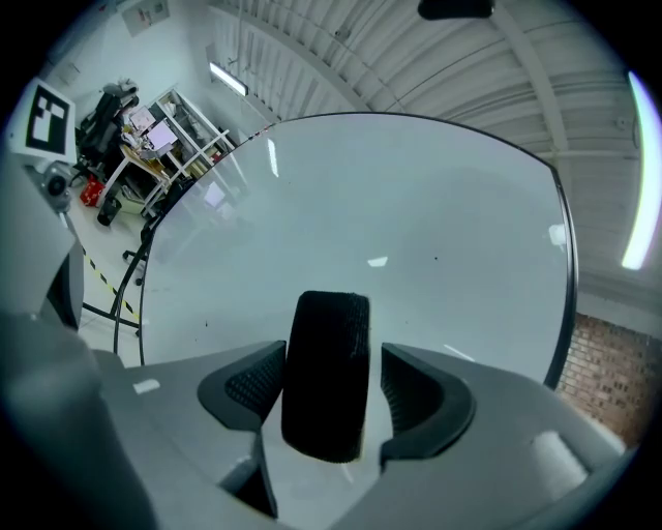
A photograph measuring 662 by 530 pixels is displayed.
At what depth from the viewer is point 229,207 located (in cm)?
29.0

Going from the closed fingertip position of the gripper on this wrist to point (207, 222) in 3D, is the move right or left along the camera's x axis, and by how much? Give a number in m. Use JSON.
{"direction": "left", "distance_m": 0.282}

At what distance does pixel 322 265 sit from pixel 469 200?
7.72 inches

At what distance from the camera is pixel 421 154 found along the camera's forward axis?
0.698 feet

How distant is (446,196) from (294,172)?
0.876 ft

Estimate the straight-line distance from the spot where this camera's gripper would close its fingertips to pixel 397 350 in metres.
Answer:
0.05

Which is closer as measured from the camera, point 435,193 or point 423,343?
point 423,343

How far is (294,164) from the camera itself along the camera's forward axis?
302mm

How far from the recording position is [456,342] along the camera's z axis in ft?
0.31

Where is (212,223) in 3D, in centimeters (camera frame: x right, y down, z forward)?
(-26.0, -9.1, 28.3)

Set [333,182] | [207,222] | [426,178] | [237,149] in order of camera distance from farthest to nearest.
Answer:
[237,149] > [207,222] > [333,182] > [426,178]

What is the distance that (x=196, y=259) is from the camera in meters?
0.24

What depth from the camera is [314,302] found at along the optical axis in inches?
4.11

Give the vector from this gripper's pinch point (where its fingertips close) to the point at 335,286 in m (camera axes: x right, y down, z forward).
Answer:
(0.009, -0.033, 0.037)

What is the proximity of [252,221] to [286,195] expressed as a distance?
69 millimetres

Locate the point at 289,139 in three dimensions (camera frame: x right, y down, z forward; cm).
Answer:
(-14.7, -42.2, 43.0)

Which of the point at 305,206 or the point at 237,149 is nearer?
the point at 305,206

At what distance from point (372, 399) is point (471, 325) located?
9.5cm

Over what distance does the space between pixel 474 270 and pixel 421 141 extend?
283mm

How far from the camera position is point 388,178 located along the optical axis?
199mm

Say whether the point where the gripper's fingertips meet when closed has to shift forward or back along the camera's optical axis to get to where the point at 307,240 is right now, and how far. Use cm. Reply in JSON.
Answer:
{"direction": "forward", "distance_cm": 7.3}

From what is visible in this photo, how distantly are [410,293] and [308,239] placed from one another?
12.2 cm

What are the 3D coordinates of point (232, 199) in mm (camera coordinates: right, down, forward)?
(-232, -151, 307)

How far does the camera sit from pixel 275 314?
0.14 metres

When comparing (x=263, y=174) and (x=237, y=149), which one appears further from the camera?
(x=237, y=149)

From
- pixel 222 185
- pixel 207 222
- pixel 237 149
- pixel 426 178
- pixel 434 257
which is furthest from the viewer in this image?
pixel 237 149

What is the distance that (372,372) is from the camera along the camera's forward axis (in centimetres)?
11.2
